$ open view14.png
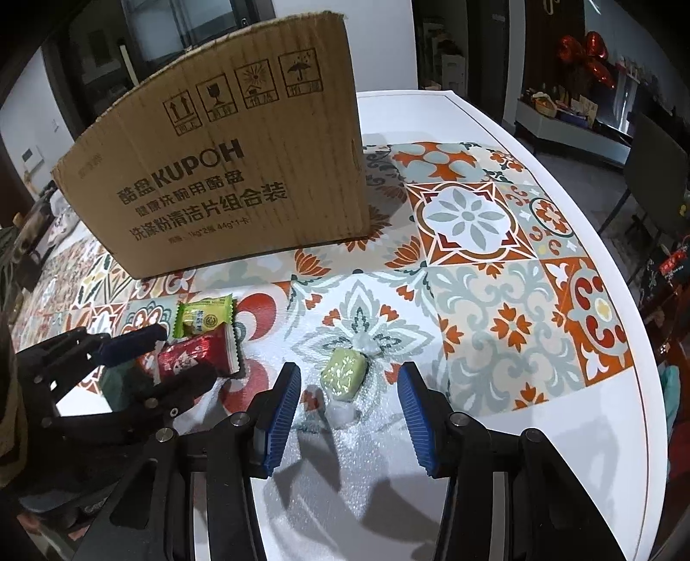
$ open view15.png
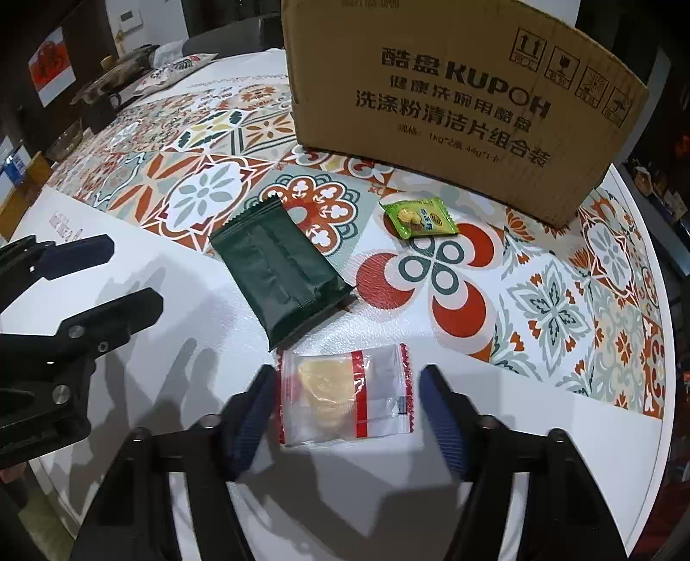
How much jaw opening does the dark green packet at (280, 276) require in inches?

The dark green packet at (280, 276): about 1.9 in.

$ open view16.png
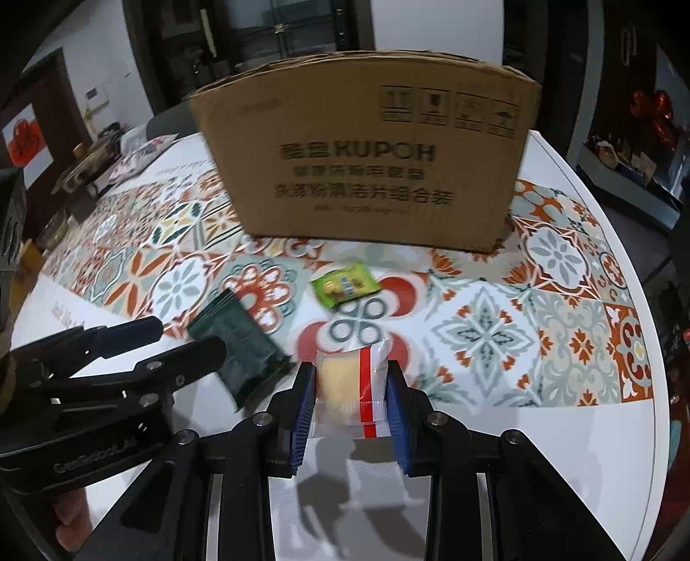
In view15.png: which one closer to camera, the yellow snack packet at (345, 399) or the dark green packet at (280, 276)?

Pretty sure it's the yellow snack packet.

